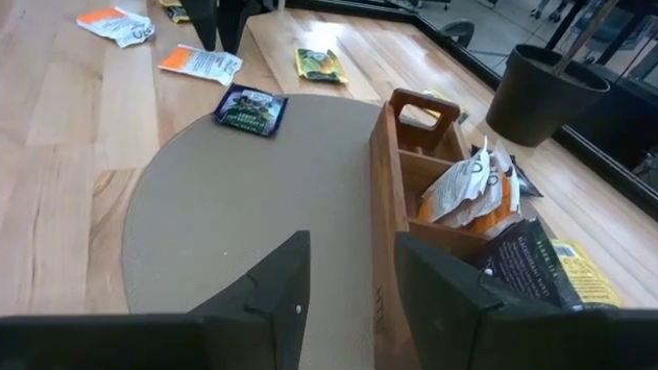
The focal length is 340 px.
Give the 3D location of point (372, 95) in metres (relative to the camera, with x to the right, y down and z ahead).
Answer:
(0.059, -0.120, 0.456)

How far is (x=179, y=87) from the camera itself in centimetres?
35.7

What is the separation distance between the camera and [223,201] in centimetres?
26.1

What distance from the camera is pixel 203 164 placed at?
0.286 metres

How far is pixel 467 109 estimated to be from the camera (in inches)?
19.66

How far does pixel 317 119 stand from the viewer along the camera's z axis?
14.90 inches

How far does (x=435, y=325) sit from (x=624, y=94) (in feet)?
8.249

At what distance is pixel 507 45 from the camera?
403.4 cm

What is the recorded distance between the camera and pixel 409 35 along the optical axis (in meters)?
0.685

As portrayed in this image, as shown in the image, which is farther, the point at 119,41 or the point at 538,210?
the point at 119,41

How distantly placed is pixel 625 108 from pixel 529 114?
2089 millimetres

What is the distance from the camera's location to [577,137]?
48.4 cm

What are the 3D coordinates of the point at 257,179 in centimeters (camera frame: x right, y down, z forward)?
(-6.1, -0.4, 28.8)

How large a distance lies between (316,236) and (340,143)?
129 millimetres

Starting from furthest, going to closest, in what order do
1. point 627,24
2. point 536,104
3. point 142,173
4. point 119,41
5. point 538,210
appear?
point 627,24 → point 536,104 → point 119,41 → point 538,210 → point 142,173

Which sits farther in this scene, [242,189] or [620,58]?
[620,58]

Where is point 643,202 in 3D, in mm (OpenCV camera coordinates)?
(386, 22, 416)

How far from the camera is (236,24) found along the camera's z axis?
1.381 ft

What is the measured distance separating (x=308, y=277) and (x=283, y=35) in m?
0.508

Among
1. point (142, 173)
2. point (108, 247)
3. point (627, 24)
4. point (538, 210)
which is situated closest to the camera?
point (108, 247)

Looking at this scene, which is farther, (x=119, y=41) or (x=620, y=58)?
(x=620, y=58)

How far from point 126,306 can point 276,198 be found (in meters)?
0.128

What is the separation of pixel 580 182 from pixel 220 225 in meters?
0.438
